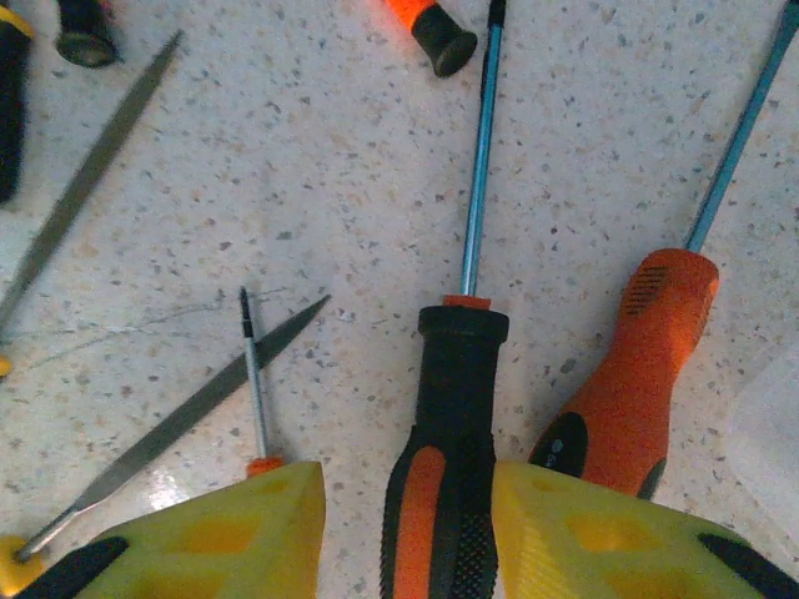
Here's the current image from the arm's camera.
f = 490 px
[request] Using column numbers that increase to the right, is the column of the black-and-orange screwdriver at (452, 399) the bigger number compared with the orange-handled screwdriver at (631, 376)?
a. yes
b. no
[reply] b
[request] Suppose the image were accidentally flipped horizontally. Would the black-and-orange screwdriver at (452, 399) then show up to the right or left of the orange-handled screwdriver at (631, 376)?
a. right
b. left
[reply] a
